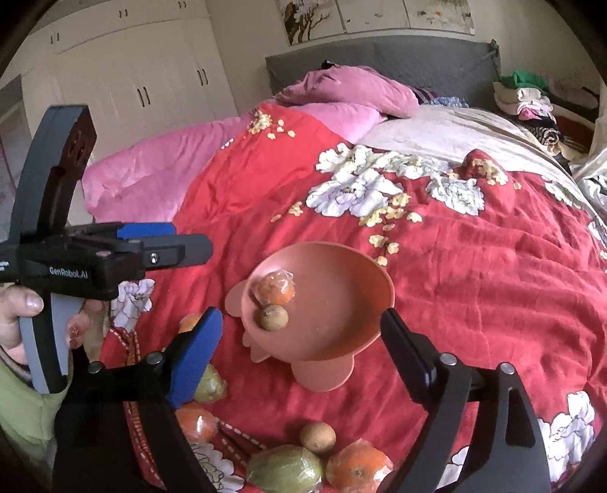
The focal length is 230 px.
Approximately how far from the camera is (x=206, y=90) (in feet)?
6.584

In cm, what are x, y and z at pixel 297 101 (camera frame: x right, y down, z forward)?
(-1.2, -60.4, 80.8)

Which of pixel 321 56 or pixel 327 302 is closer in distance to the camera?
pixel 327 302

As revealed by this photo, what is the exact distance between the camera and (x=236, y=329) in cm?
21.9

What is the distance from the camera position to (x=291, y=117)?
1.543 ft

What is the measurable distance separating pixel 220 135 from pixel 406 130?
62.4 centimetres

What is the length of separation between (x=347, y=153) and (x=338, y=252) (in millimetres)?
353

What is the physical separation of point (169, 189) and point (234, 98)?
2649 mm

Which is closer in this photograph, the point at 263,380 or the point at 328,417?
the point at 328,417

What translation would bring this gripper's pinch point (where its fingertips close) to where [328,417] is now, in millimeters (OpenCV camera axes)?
(20, 91, 14)

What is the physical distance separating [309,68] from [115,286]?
226.2 centimetres

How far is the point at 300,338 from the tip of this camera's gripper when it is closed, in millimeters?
86

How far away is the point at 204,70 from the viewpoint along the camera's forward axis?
1.874 m

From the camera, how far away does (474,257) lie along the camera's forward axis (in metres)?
0.207

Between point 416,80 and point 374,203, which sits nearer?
point 374,203

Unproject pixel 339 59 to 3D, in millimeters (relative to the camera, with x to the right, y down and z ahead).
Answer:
(322, -1602, 1452)

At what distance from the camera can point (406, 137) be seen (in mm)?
622

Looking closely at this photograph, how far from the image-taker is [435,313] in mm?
178

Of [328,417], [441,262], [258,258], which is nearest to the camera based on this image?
[328,417]

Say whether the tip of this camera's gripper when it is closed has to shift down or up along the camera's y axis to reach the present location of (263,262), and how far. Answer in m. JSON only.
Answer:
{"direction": "up", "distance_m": 0.023}

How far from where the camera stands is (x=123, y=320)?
25.8cm

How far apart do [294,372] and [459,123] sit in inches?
42.83

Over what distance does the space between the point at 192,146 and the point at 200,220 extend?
181 mm

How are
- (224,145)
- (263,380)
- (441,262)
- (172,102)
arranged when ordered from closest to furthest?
(263,380)
(441,262)
(224,145)
(172,102)

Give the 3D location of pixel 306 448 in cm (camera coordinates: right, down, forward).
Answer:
(0.4, 13.9, 11.9)

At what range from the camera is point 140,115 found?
5.067 ft

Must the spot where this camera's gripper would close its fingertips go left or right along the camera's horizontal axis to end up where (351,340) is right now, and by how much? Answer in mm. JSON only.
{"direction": "right", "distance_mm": 41}
